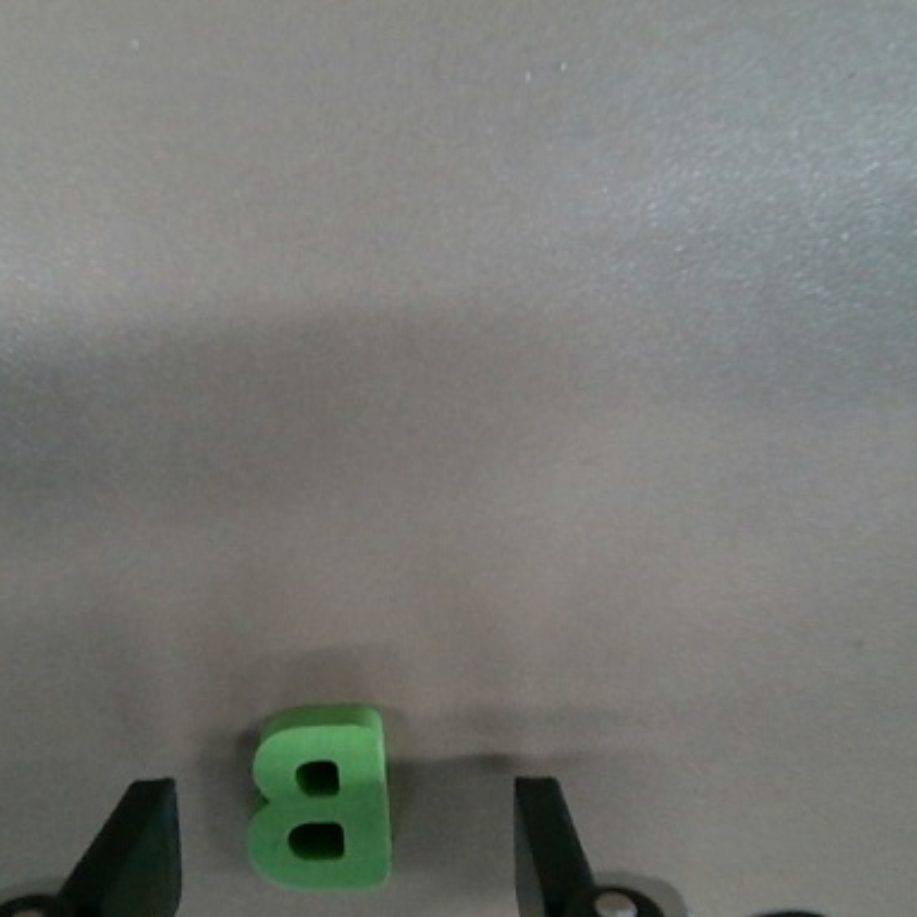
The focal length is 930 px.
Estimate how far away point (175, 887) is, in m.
0.155
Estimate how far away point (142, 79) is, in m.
0.144
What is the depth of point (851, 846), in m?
0.162
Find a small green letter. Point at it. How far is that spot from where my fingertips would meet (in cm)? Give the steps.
Where the fingertips would meet: at (343, 820), depth ~ 16.4 cm
Small green letter: at (321, 837), depth ~ 16.3 cm
Ahead = object depth - fingertip depth = 16.3 - 16.4 = -0.1 cm
Right of the fingertips ~ -0.4 cm
Down from the fingertips ~ 0.3 cm
Straight-line distance = sqrt(ahead**2 + right**2 + down**2) = sqrt((-0.1)**2 + (-0.4)**2 + 0.3**2) = 0.5 cm
